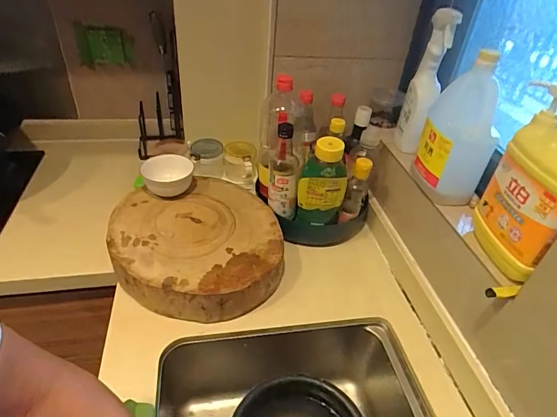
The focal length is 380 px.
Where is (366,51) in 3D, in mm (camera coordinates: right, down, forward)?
(197, -355, 857)

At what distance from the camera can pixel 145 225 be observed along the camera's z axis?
0.75 meters

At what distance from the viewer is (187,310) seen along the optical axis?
659 millimetres

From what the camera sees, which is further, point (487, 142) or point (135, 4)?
point (135, 4)

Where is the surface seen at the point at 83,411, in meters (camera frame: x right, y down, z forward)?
(-0.183, 0.191, 0.357)

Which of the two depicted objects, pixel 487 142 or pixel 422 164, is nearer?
pixel 487 142

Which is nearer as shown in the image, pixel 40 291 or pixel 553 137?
pixel 553 137

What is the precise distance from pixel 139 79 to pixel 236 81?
316 millimetres

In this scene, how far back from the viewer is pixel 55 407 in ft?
1.15

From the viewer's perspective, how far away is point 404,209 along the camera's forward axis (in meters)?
0.85

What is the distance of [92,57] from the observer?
101.5cm

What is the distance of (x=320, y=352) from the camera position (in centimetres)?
81.9

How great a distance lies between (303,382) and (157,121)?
2.673 feet

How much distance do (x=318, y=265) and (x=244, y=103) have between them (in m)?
0.71

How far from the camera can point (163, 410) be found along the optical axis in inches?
27.23

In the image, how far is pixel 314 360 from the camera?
0.83m

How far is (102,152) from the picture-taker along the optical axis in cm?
110.1

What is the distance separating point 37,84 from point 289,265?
2.874 ft

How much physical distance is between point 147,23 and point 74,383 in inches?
34.02

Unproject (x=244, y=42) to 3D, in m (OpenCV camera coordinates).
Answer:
(-0.088, -0.436, 0.996)

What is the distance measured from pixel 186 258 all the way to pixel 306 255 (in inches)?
11.05

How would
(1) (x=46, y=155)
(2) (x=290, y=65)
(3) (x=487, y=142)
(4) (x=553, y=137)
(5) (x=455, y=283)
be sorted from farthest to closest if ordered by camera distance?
(1) (x=46, y=155) → (2) (x=290, y=65) → (5) (x=455, y=283) → (3) (x=487, y=142) → (4) (x=553, y=137)

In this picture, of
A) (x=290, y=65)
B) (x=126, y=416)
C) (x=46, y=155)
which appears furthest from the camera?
(x=46, y=155)
